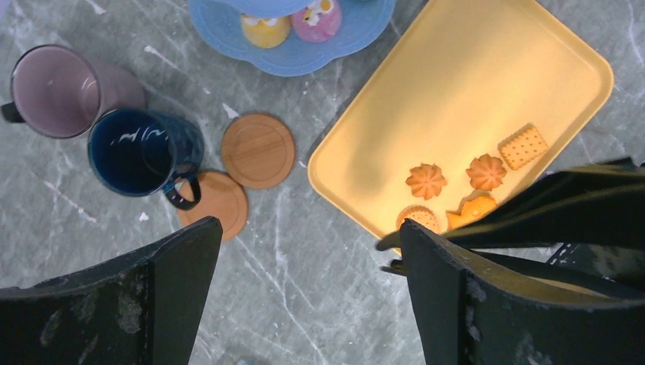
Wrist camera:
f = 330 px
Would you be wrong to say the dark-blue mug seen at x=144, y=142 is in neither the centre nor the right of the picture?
no
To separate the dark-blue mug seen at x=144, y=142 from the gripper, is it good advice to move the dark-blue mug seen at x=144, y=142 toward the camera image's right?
no
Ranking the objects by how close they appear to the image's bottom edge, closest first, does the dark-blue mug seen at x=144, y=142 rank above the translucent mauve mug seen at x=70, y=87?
yes
